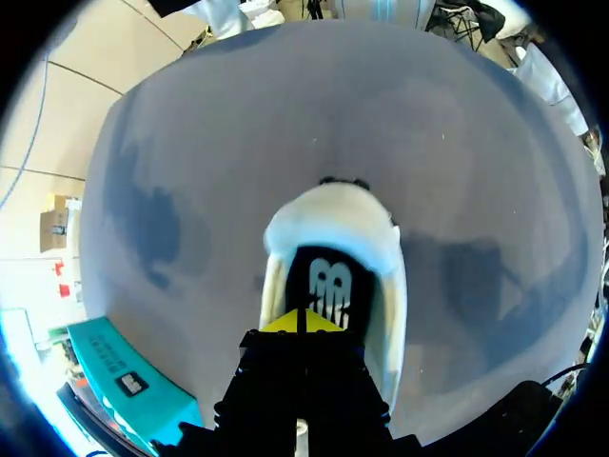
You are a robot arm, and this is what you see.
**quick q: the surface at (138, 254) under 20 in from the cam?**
yes

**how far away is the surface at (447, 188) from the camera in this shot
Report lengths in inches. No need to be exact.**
About 6 in from the camera.

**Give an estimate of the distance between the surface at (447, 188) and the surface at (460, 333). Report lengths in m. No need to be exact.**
My estimate is 0.15 m.

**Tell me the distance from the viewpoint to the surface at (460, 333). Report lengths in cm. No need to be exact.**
Roughly 14 cm.

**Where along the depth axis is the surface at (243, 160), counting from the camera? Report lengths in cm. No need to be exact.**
The depth is 20 cm.

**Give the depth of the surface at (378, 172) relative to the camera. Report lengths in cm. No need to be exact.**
Somewhere near 17 cm.

